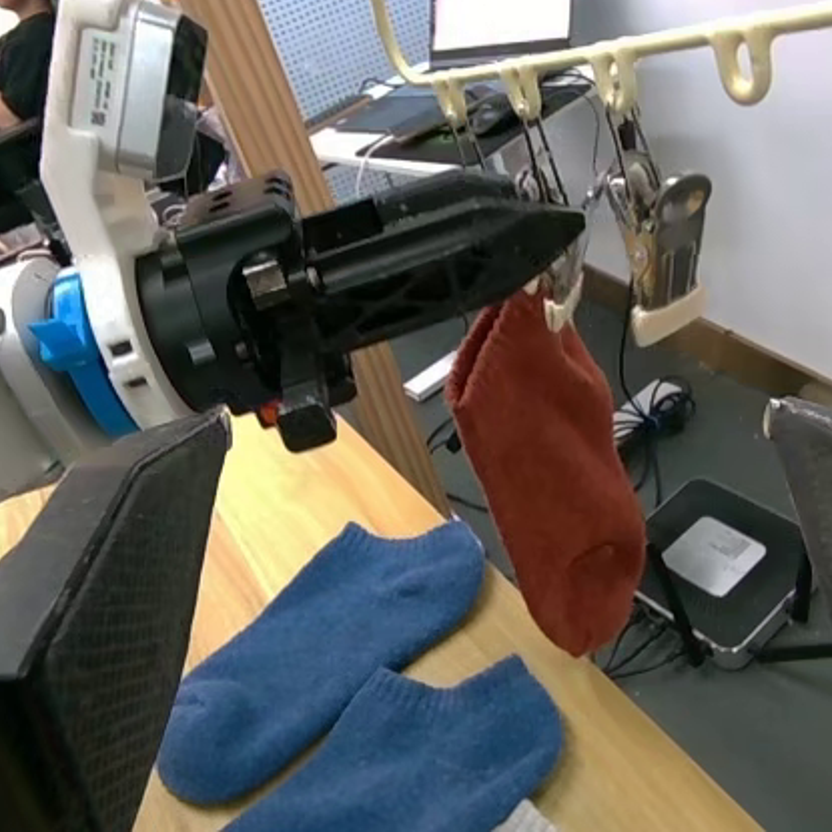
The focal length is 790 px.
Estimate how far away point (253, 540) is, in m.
0.51
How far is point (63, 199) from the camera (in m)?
0.18
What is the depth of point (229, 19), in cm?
51.5
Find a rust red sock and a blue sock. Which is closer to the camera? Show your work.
Rust red sock: at (538, 442), depth: about 29.8 cm
Blue sock: at (377, 600), depth: about 42.0 cm
Comparison: 29.8 < 42.0
Answer: rust red sock
